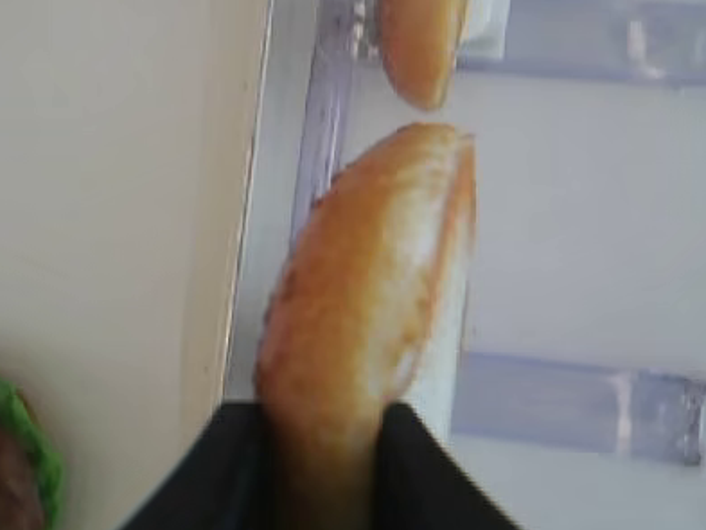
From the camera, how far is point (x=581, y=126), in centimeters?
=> approximately 35.2 cm
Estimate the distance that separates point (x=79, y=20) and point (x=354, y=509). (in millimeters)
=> approximately 319 mm
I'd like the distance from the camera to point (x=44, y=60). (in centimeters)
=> approximately 37.5 cm
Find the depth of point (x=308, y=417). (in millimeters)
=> approximately 110 mm
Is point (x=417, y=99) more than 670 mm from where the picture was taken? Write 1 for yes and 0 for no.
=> 0
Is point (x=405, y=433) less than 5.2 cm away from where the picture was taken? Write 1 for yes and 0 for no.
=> 0
